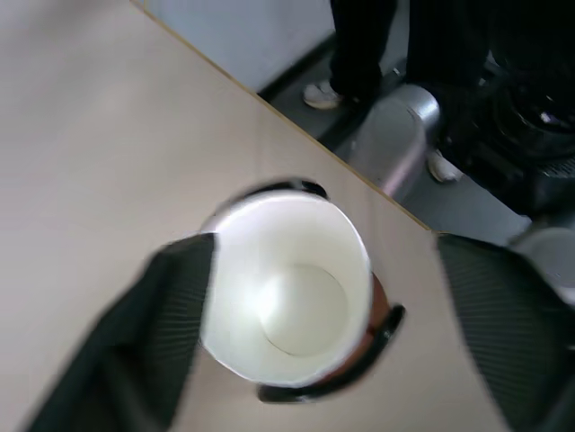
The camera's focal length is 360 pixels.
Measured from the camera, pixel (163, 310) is 0.067 metres away.
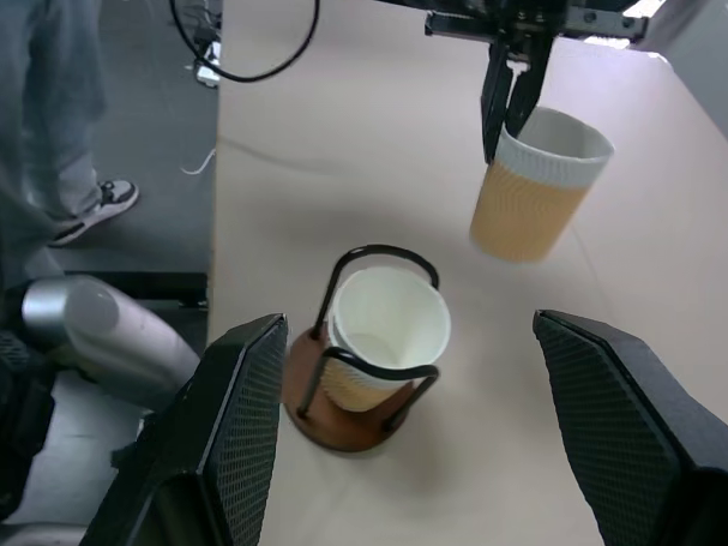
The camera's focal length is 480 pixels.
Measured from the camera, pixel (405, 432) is 0.364 metres away.
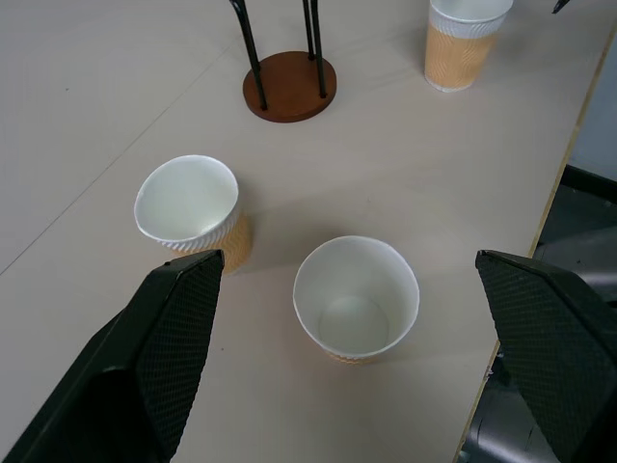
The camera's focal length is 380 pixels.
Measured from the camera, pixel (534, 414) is 0.078 metres away.
